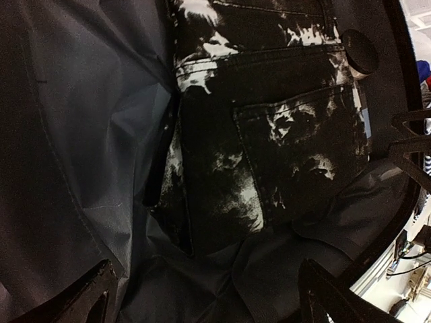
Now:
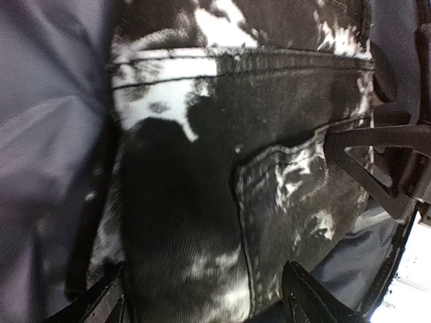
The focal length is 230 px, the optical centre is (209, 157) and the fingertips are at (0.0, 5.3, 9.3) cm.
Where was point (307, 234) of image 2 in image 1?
[306, 170]
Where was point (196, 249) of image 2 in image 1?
[217, 149]
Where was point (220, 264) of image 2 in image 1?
[232, 161]
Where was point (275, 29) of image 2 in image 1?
[249, 42]
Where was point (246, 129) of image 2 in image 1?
[238, 92]
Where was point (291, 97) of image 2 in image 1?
[270, 75]
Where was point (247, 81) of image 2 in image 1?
[234, 69]
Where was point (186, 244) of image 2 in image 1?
[211, 144]
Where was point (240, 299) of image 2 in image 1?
[252, 200]
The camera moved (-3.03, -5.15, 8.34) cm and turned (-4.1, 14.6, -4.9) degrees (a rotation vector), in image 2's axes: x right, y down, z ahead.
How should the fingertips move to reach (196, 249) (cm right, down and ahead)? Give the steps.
Same point in image 1: (217, 149)
Lens distortion: small
With the camera's turn undone = (217, 149) rotated by (4.1, -14.6, 4.9) degrees = (159, 130)
Parallax in y = 130 - 249 = -119 px
Pixels from centre = 130 - 157 = -27 px
Depth = (focal length * move down - pixels from centre * move ahead) / parallax = (230 * (-5.15) - (-27) * 8.34) / (-119) = (-1184.5 - (-225.18)) / (-119) = -959.32 / (-119) = 8.1 cm
Right of the camera: about -0.4 cm
Down from the camera: about 3.4 cm
Offset = (right, down, depth) - fingertips = (-0.4, 3.4, 8.1) - (0.0, 5.3, 9.3) = (-0.4, -1.9, -1.2) cm
Between the fingers? no
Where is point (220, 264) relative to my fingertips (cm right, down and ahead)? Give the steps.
Same point in image 1: (232, 161)
Lens distortion: small
With the camera's turn undone = (232, 161) rotated by (4.1, -14.6, 4.9) degrees = (173, 144)
Parallax in y = 144 - 264 = -120 px
Pixels from centre = 144 - 157 = -13 px
Depth = (focal length * move down - pixels from centre * move ahead) / parallax = (230 * (-5.15) - (-13) * 8.34) / (-120) = (-1184.5 - (-108.42)) / (-120) = -1076.08 / (-120) = 9.0 cm
Right of the camera: about 0.5 cm
Down from the camera: about 4.5 cm
Offset = (right, down, depth) - fingertips = (0.5, 4.5, 9.0) - (0.0, 5.3, 9.3) = (0.5, -0.8, -0.3) cm
Between the fingers? yes
